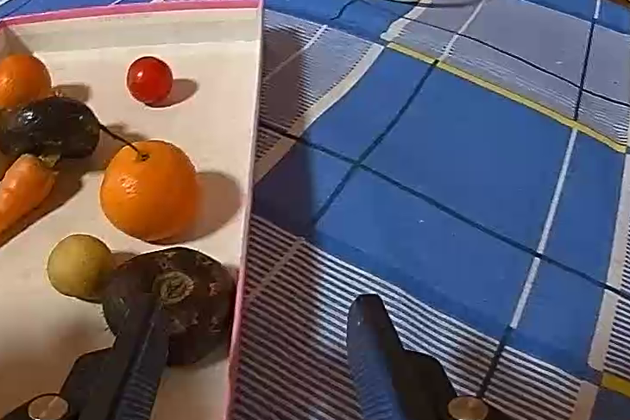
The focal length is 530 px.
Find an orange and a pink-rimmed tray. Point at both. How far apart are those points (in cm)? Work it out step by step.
Orange: at (149, 191), depth: about 19.8 cm
Pink-rimmed tray: at (1, 340), depth: about 18.0 cm
Offset across the image: about 8.2 cm
Depth offset = 19.8 - 18.0 = 1.8 cm
Total distance = sqrt(offset across the image^2 + depth offset^2) = sqrt(8.2^2 + 1.8^2) = 8.4 cm
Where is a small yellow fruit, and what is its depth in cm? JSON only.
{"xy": [78, 262], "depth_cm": 18.4}
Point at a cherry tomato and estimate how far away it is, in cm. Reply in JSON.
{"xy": [149, 75], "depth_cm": 27.5}
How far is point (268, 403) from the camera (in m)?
0.165
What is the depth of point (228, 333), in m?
0.176
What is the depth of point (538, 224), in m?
0.220
